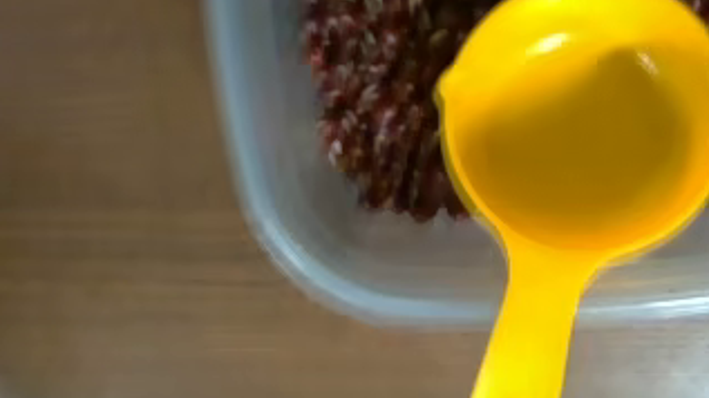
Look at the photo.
depth of pixel (560,70)
Report lengths in cm.
Answer:
17.1 cm
Work out how far pixel (173,253) is from the camera's viewpoint. Report lengths in cm.
Answer:
26.7 cm
Estimate how far from the lens pixel (412,126) is. Report lengths in cm.
Answer:
20.0 cm
pixel (645,218) further than 20 cm from cam
(yes/no)
Answer:
no
Camera distance of pixel (631,378)? Report lengths in cm.
Answer:
24.6 cm
How far into the scene is pixel (173,345), counting from the camera? Report lengths in cm.
Answer:
27.6 cm
